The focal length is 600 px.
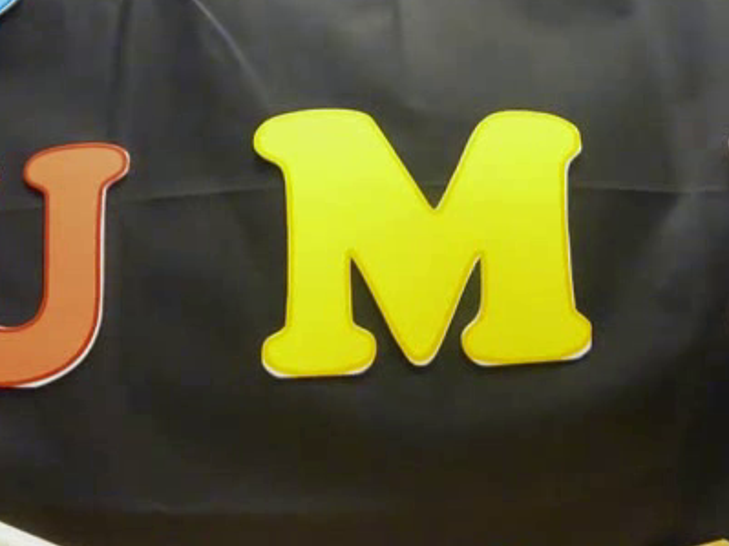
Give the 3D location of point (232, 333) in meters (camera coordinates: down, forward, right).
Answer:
(0.067, 0.571, -0.132)

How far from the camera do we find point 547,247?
0.594 meters

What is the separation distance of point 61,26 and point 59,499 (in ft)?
2.078

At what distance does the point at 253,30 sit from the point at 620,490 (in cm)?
73.3

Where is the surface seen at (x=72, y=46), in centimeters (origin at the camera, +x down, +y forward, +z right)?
(-31.5, 58.7, -34.1)

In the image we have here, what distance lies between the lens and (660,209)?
608mm

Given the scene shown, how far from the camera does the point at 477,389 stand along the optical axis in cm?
58.2

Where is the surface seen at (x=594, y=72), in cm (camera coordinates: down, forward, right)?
(-27.3, 61.4, 26.8)

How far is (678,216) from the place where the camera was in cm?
60.9

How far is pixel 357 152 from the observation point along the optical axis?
1.930ft

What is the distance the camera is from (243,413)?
22.30 inches

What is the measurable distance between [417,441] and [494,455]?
0.087m

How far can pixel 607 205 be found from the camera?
23.75 inches

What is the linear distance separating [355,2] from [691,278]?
1.719 feet

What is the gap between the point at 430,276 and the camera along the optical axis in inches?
22.99

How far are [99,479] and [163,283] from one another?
253mm

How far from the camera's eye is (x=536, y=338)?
58.7cm

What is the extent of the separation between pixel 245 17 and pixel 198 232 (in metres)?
0.288
